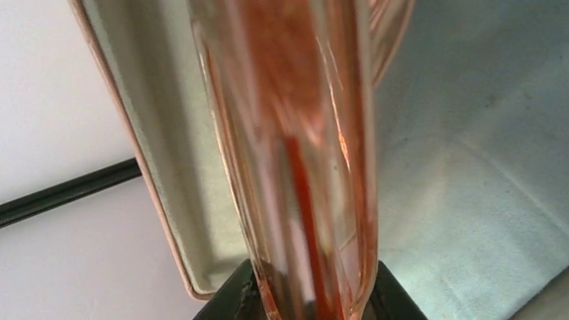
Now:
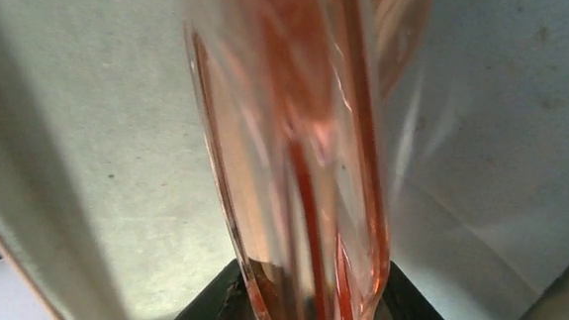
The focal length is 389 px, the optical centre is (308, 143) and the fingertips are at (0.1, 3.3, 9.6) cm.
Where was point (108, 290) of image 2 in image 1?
[202, 227]
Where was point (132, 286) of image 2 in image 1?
[220, 226]
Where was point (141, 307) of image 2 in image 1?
[224, 245]
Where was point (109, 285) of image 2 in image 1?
[203, 223]
